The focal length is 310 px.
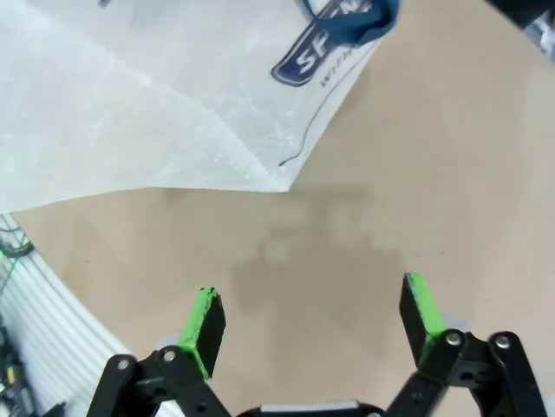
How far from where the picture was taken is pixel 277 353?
11.57 inches

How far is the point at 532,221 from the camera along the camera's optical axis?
26.8 cm

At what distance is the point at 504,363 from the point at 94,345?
1.375m

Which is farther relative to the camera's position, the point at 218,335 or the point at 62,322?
the point at 62,322

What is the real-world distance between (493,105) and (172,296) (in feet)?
1.323

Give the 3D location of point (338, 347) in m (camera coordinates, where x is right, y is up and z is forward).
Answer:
(0.060, -0.131, 0.288)

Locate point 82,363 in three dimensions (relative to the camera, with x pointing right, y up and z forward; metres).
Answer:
(-0.844, -0.641, 1.062)

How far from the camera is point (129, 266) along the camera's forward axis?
30.9cm

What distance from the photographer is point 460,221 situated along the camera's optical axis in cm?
27.7

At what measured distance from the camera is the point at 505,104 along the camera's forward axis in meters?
0.271

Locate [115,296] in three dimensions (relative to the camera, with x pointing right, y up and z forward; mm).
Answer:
(-182, -91, 311)

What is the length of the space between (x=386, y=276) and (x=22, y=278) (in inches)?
60.49

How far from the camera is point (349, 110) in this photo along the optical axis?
0.943 ft

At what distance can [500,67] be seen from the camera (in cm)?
27.1

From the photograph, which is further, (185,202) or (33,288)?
(33,288)

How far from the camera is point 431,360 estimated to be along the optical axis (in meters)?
0.077

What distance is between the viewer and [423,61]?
0.921 ft

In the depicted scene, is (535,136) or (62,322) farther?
(62,322)

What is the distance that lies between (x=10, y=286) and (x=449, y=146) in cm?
173.6

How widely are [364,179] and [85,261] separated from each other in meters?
0.319

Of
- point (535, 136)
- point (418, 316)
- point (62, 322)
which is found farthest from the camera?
point (62, 322)

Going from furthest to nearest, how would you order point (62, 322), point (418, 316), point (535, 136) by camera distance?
point (62, 322)
point (535, 136)
point (418, 316)

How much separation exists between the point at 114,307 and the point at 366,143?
32.0cm
